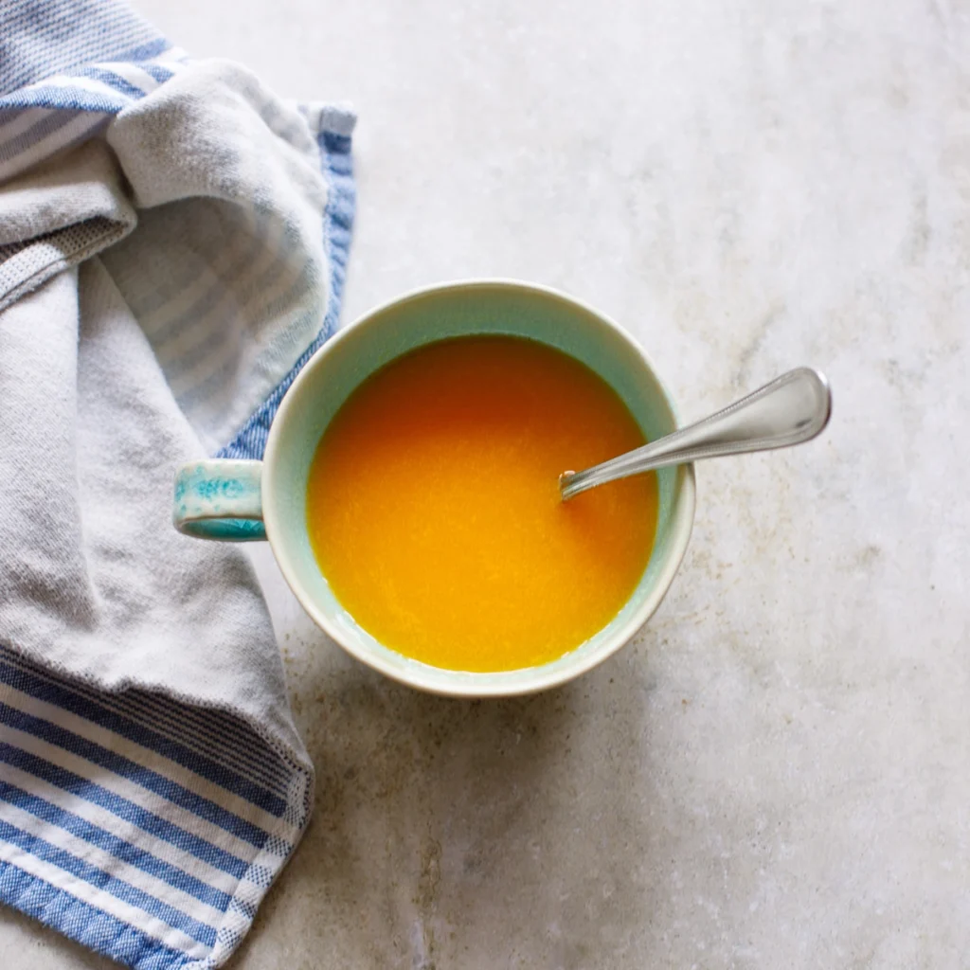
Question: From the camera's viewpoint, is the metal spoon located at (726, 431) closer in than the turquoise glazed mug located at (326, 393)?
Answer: Yes

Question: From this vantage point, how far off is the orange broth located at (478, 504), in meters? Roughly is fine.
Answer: 0.38m

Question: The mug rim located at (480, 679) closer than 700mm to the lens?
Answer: Yes

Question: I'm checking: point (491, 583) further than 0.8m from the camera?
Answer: No

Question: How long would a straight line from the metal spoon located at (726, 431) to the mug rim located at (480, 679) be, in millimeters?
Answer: 95mm

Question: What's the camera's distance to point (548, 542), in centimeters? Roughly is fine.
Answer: 38cm

